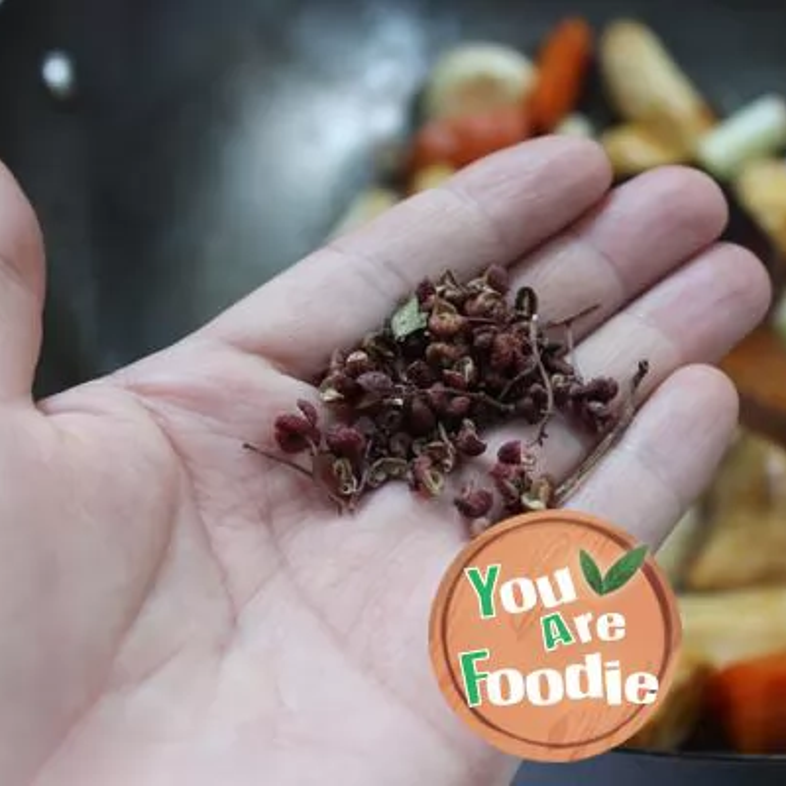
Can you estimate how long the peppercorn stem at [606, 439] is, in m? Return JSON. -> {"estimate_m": 0.031}
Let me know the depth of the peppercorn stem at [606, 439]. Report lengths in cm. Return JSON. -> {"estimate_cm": 38.8}
